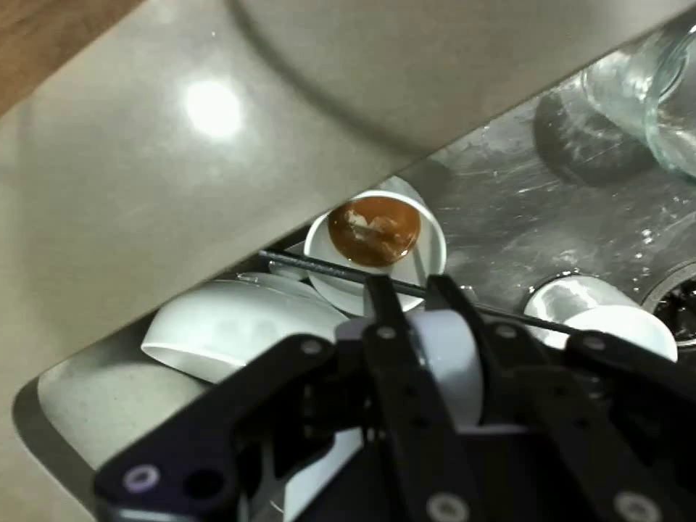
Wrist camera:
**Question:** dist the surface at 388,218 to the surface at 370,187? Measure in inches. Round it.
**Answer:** 7

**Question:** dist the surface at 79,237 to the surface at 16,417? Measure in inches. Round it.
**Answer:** 4

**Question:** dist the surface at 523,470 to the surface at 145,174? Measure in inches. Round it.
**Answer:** 7

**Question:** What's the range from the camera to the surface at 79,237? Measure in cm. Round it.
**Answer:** 21

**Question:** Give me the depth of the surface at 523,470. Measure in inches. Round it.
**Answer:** 3

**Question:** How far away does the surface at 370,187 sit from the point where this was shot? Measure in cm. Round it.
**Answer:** 19

